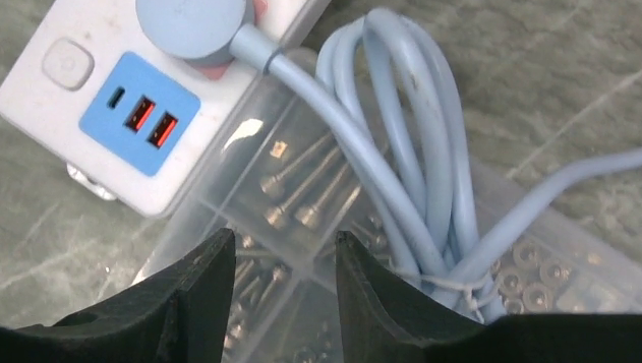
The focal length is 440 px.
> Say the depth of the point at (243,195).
In this image, the depth of the point at (243,195) is roughly 19.7 cm.
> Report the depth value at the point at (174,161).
Looking through the camera, the point at (174,161) is about 15.9 cm away.
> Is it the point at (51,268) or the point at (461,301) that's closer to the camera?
For the point at (51,268) versus the point at (461,301), closer to the camera is the point at (461,301).
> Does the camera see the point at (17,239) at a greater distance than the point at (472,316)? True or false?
True
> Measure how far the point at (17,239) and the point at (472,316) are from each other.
The direct distance between the point at (17,239) and the point at (472,316) works out to 19.2 cm.
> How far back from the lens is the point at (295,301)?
The distance between the lens and the point at (295,301) is 19.6 cm.
